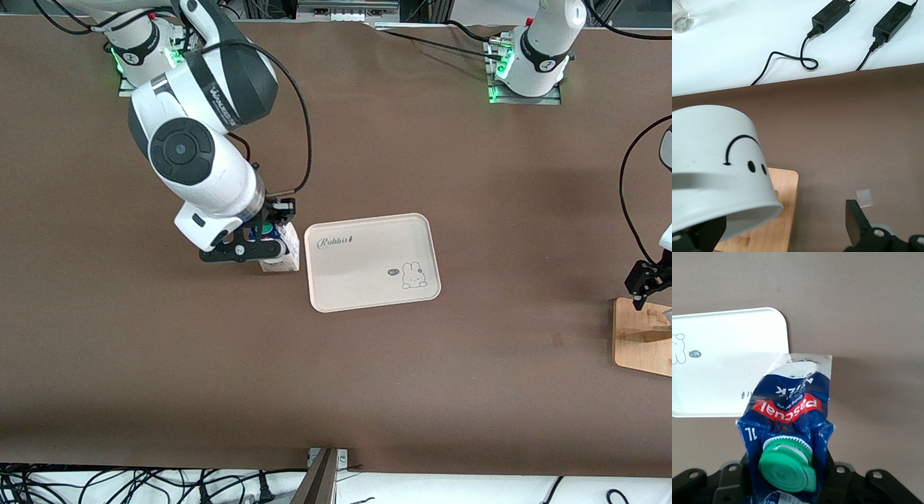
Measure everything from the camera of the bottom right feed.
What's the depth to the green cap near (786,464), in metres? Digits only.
0.103
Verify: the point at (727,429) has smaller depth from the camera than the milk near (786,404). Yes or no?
No
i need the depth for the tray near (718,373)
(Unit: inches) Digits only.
17.3
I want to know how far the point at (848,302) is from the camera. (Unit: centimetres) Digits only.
36.4
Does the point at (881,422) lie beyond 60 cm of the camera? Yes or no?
No
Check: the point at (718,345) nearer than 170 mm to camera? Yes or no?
No
